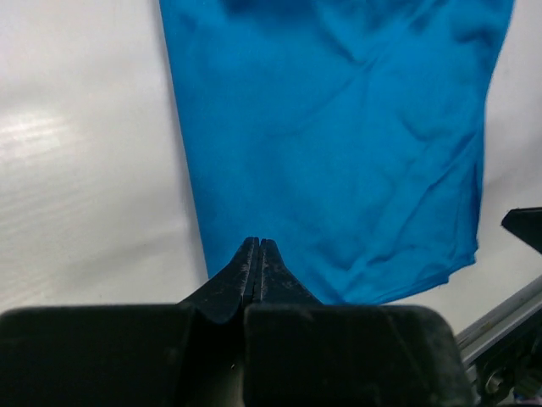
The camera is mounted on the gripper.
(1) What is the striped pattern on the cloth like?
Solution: It has no stripes; it's plain.
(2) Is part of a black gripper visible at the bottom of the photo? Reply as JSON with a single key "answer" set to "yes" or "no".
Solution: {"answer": "yes"}
(3) The napkin near <338, 136> — depth?
Solution: 22.1 cm
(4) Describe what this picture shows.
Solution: A blue cloth lies on a pale, slightly shiny surface, with dark gripper parts at the bottom of the view and a metallic edge in the lower right corner.
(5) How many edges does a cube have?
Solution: Twelve edges
(6) Distance to the spot at pixel <139, 136> exceeds distance to the spot at pixel <371, 368> by how much?
Solution: 14.1 cm
(7) How far is the white table near <84, 170> from me, looking through this camera?
Solution: 16.4 cm
